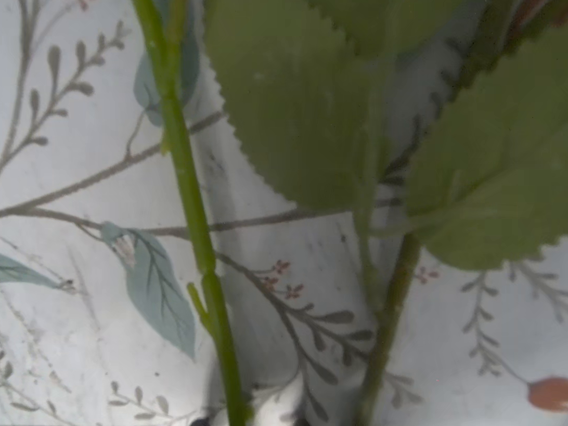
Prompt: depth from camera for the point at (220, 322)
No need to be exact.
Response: ~86 millimetres

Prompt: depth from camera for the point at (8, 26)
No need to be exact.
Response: ~78 millimetres

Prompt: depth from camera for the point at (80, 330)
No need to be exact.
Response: ~90 millimetres

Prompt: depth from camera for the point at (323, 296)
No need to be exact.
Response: ~84 millimetres

